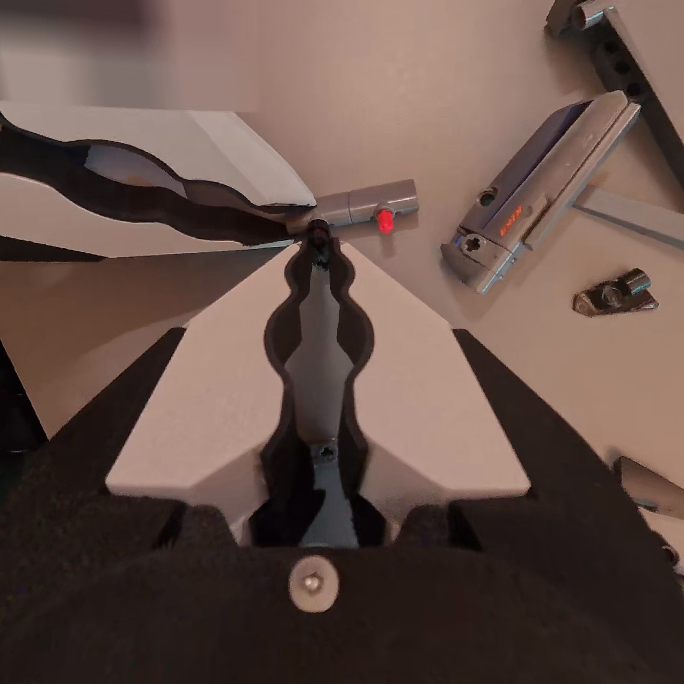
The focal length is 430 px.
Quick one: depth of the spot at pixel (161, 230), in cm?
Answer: The camera is 13.0 cm from the spot at pixel (161, 230).
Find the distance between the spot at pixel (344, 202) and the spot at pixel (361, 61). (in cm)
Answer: roughly 5.6 cm
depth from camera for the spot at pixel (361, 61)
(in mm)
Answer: Its depth is about 152 mm.
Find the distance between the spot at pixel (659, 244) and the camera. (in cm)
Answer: Approximately 14.6 cm.
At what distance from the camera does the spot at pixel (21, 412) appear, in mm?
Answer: It's about 192 mm away.
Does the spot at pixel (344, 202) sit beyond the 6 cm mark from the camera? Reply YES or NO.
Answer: YES.
